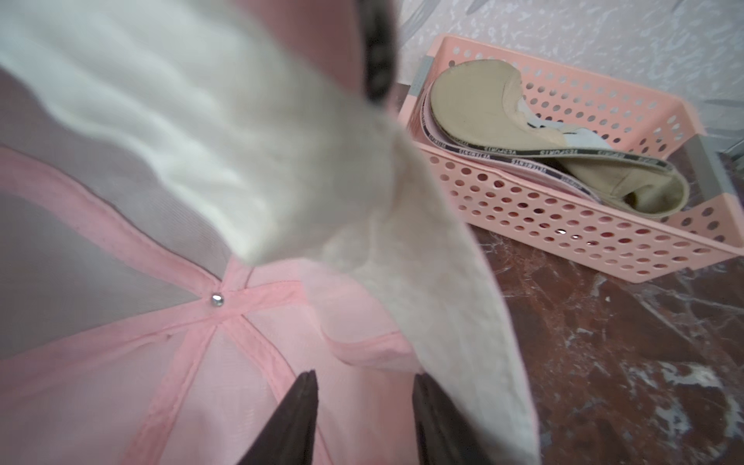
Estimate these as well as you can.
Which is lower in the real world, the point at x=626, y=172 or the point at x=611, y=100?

the point at x=611, y=100

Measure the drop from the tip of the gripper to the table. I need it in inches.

5.1 in

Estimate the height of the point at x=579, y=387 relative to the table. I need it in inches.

0.0 in

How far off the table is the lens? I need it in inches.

9.3 in

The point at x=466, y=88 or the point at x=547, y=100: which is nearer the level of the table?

the point at x=547, y=100

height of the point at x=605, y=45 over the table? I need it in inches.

3.1 in

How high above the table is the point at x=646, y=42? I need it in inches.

3.5 in

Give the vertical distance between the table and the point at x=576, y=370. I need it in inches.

0.0 in

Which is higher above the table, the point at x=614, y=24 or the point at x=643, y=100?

the point at x=614, y=24

